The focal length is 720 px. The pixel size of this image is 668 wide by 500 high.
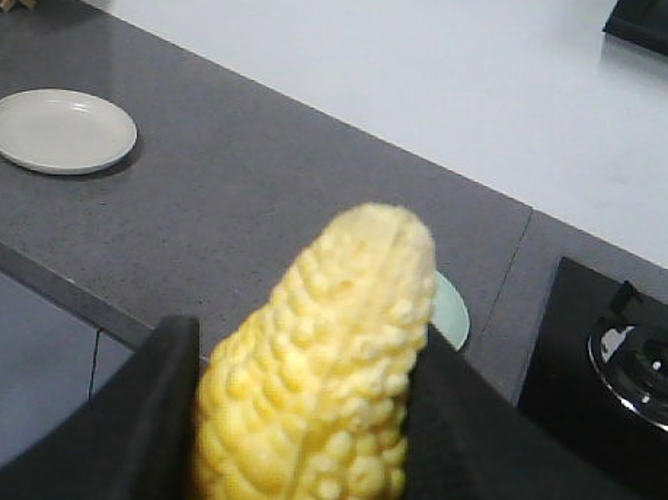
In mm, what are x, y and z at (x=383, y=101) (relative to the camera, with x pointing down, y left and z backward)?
(-248, -83, -1190)

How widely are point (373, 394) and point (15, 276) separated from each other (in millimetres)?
824

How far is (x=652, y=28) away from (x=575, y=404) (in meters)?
0.483

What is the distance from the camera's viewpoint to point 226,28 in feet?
4.066

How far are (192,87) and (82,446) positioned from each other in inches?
45.70

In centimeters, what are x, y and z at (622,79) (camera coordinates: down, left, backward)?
(-24.2, -40.6, -103.0)

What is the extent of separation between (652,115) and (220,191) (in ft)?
2.026

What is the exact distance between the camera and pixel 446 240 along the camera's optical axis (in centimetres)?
103.9

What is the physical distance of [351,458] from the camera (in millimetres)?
100

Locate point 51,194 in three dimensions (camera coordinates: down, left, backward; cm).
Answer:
(-7.0, 35.2, -88.9)

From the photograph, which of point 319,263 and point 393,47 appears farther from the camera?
point 393,47

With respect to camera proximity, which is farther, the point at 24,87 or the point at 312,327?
the point at 24,87

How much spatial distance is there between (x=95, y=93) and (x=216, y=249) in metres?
0.384

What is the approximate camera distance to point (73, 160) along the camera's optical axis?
93.9 centimetres

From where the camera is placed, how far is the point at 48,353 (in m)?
0.883

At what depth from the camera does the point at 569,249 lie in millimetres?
1110

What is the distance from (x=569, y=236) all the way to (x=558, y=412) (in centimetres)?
38.6

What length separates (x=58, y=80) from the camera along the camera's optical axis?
1.093 meters

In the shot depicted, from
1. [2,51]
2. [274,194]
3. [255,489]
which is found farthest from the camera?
[2,51]

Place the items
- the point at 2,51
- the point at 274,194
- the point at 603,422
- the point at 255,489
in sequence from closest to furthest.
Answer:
1. the point at 255,489
2. the point at 603,422
3. the point at 274,194
4. the point at 2,51

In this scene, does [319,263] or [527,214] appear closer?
[319,263]

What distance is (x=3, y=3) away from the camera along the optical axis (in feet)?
3.941

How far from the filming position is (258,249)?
3.002ft
